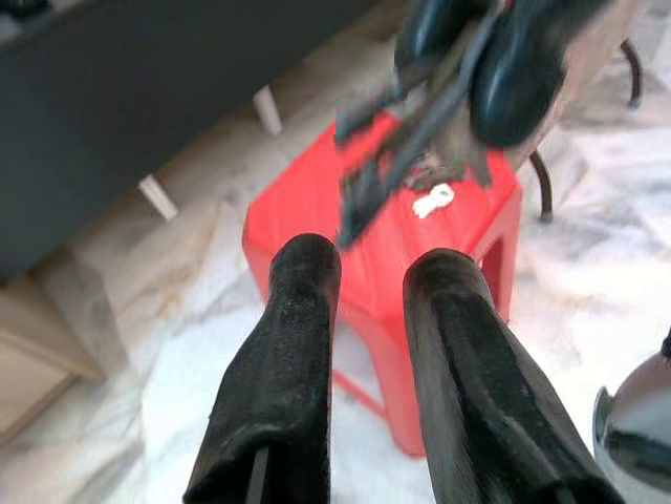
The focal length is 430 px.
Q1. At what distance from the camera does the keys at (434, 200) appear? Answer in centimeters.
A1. 48.1

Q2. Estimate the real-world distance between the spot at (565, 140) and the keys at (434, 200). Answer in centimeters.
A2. 79.5

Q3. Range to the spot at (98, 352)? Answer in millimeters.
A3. 961

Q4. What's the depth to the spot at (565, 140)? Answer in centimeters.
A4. 108.2

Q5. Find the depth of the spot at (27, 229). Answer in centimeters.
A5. 83.1

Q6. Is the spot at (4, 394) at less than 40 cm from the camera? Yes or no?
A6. no

